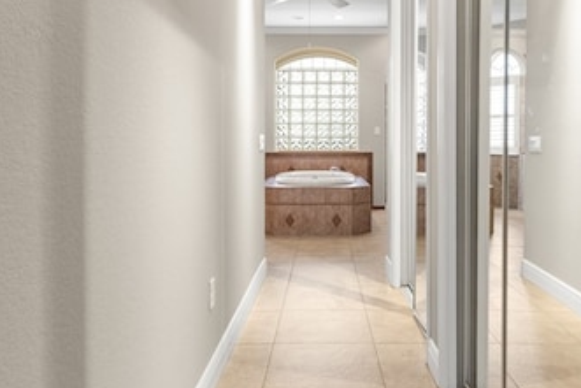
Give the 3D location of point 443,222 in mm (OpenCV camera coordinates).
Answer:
(585, 106, 2198)

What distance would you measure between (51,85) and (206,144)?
4.15 feet

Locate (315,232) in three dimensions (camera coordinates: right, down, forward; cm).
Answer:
(27, 40, 617)

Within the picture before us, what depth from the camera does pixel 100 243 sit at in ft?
3.92

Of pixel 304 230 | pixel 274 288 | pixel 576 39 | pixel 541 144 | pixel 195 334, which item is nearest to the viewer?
pixel 576 39

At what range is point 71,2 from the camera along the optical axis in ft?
3.45

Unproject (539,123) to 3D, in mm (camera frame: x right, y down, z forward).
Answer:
(646, -182, 1465)

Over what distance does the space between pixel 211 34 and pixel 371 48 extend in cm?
727

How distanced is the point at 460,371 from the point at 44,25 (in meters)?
1.87

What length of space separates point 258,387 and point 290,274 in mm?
2022

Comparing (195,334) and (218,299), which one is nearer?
(195,334)

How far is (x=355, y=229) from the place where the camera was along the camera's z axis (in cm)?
621

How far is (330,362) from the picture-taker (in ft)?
8.41

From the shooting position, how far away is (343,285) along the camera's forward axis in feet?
13.1

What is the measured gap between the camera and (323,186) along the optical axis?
6.11 m

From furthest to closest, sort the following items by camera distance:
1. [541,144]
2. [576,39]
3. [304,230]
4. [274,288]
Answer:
[304,230] → [274,288] → [541,144] → [576,39]

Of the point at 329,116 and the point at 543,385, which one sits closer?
the point at 543,385

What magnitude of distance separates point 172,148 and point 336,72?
783 centimetres

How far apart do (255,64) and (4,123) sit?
2.98 m

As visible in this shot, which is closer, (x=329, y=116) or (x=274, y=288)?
(x=274, y=288)

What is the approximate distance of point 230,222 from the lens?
2.82m

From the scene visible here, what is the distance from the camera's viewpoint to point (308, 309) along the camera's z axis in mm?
3381

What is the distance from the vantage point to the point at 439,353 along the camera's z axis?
2.22 meters
